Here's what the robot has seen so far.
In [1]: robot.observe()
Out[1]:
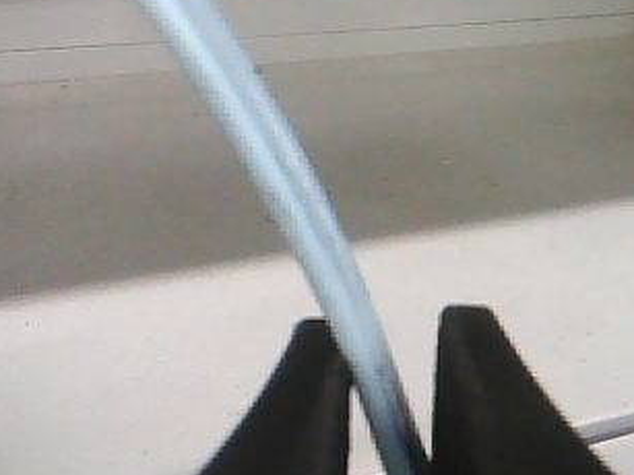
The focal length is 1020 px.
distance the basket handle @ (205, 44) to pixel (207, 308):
0.350 m
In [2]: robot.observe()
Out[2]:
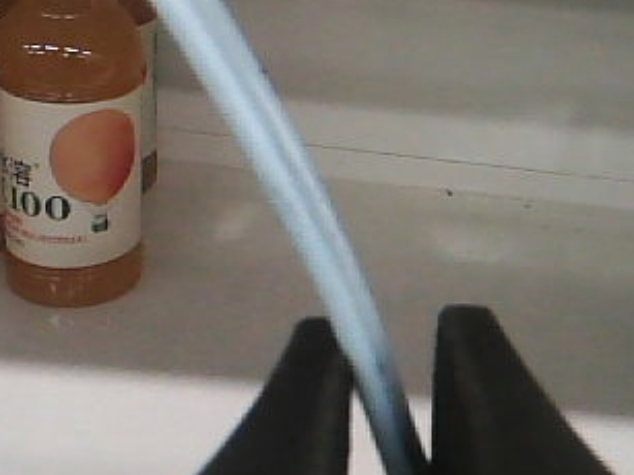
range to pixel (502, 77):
0.592 m
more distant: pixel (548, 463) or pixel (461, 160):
pixel (461, 160)
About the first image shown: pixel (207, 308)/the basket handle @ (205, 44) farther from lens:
pixel (207, 308)
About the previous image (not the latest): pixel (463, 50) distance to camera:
0.681 m
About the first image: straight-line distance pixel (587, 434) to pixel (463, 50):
0.355 m
